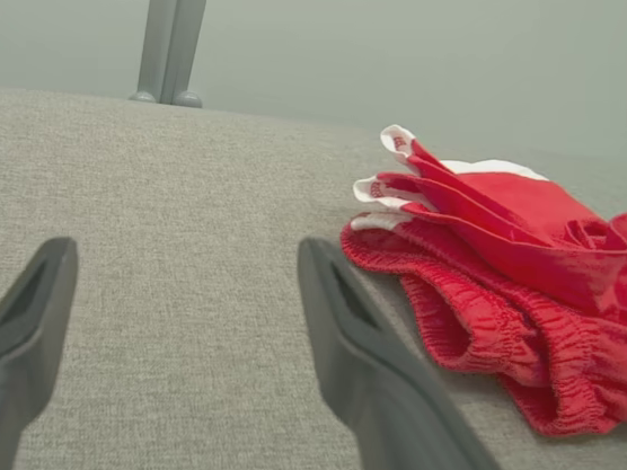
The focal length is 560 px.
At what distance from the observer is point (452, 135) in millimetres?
932

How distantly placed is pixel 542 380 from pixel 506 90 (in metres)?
0.748

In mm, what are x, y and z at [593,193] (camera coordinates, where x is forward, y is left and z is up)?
(498, -216, 34)

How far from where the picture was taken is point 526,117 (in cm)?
95.8

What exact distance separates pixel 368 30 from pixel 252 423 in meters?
0.673

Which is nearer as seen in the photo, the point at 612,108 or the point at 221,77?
the point at 221,77

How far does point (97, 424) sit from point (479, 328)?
0.146m

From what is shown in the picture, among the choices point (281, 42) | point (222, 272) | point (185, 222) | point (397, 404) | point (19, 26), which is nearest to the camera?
point (397, 404)

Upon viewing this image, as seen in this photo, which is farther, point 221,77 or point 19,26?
point 221,77

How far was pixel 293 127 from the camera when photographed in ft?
1.435

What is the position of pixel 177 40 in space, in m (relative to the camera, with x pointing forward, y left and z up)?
(0.683, 0.169, 0.252)

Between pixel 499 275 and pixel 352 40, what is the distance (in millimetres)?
589

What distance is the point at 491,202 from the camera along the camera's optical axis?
0.269 m

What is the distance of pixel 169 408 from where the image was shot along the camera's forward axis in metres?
0.190

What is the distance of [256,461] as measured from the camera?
188 mm

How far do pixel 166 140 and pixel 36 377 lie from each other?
28.9 centimetres

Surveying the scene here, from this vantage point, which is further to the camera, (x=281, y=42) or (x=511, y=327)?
(x=281, y=42)

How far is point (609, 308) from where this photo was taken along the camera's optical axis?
250mm

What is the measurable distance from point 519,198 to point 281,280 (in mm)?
125

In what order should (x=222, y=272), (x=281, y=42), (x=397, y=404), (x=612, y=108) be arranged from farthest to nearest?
(x=612, y=108) → (x=281, y=42) → (x=222, y=272) → (x=397, y=404)

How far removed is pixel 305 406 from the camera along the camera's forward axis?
0.213 metres

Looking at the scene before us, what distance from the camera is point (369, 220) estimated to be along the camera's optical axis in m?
0.280

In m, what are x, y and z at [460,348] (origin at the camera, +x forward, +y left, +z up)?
(0.246, -0.058, -0.046)
